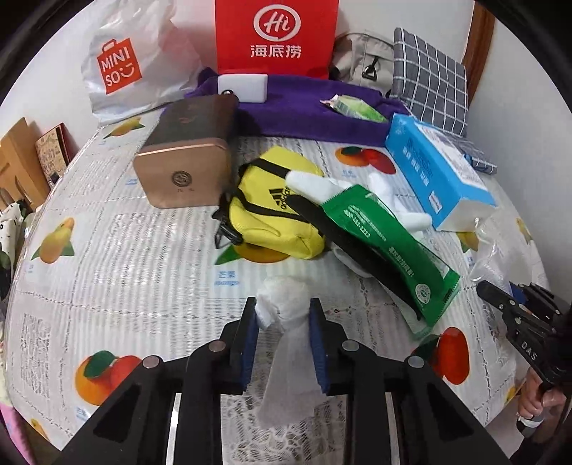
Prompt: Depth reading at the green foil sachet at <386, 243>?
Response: 143 mm.

